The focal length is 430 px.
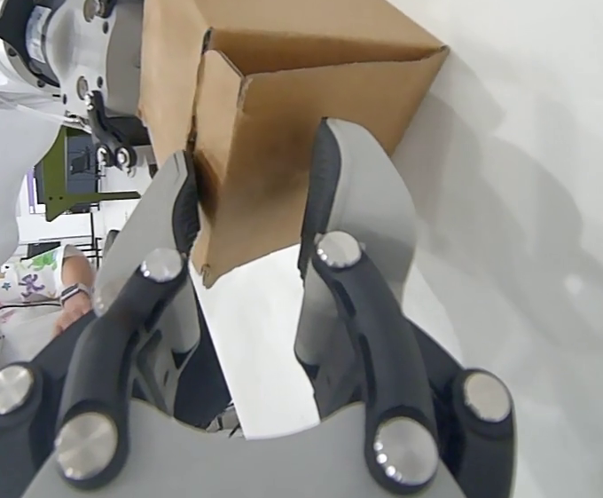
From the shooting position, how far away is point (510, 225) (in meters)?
0.124

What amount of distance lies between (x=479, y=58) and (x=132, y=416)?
124mm

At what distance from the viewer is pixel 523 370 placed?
13.2 cm

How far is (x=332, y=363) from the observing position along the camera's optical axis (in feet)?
0.283

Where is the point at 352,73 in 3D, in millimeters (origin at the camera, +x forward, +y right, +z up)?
(107, 13, 46)

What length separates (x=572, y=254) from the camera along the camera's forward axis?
111mm

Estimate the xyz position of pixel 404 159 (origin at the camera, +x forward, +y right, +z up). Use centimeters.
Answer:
(15.7, 3.7, 3.3)

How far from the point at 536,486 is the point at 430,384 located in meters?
0.083

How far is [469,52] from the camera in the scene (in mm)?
122

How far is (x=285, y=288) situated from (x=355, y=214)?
0.599 feet

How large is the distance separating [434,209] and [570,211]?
0.047 m

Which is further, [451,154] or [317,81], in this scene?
[451,154]

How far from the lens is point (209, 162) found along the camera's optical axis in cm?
11.8

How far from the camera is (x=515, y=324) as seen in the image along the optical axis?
0.130 metres

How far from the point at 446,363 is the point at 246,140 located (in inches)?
2.66

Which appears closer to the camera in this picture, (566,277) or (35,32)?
(566,277)

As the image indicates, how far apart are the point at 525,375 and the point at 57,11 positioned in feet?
0.822

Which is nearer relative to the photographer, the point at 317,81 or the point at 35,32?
the point at 317,81

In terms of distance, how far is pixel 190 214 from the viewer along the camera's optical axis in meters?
0.113

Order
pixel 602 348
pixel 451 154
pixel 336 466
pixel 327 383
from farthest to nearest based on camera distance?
pixel 451 154
pixel 602 348
pixel 327 383
pixel 336 466

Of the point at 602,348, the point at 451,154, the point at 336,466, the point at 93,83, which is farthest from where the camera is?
the point at 93,83

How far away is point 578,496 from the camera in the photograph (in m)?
0.124

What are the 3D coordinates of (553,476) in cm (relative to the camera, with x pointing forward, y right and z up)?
(13.0, 6.8, -6.1)
